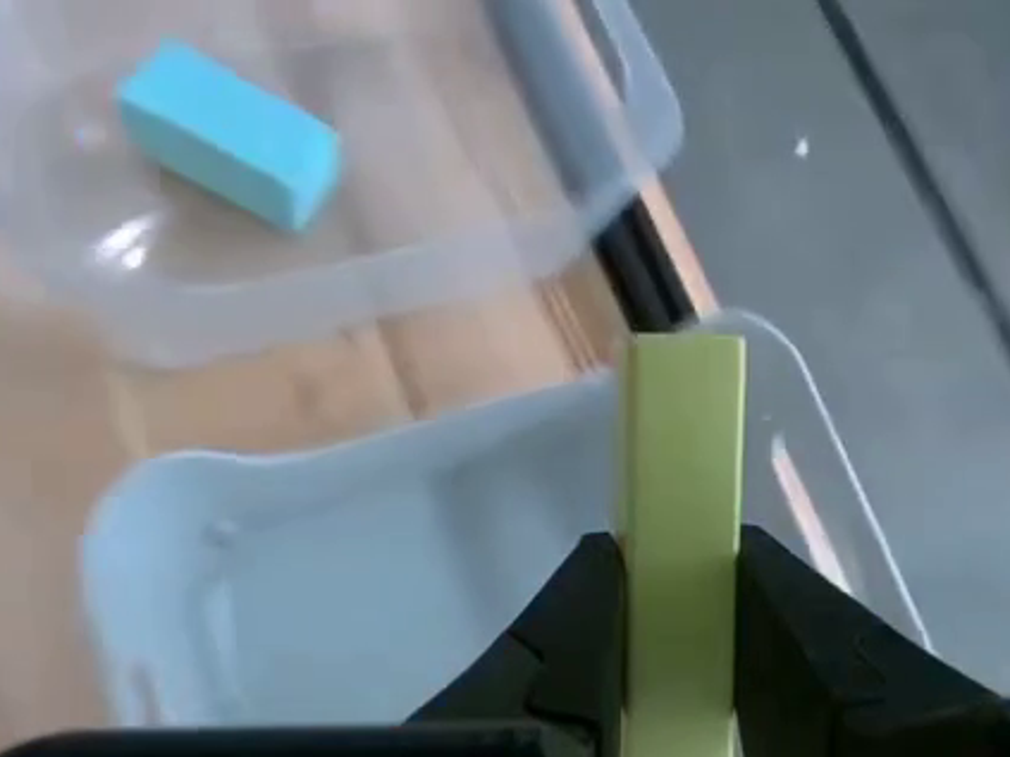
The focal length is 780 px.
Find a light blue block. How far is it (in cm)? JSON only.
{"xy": [216, 130], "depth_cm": 25.0}
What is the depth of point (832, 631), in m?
0.07
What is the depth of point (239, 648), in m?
0.24
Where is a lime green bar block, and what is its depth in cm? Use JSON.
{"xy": [684, 368], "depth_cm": 9.7}
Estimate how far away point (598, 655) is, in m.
0.07
